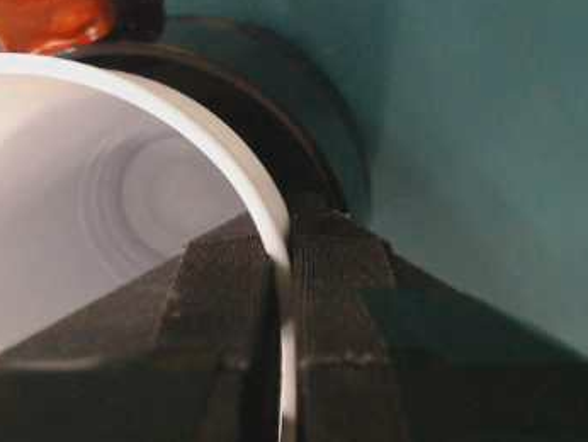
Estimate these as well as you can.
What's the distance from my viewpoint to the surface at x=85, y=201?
About 180 mm from the camera.
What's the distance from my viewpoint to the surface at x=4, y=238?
It's roughly 164 mm from the lens.
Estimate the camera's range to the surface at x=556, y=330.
Close to 237 mm.
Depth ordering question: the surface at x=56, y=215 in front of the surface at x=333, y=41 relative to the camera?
yep
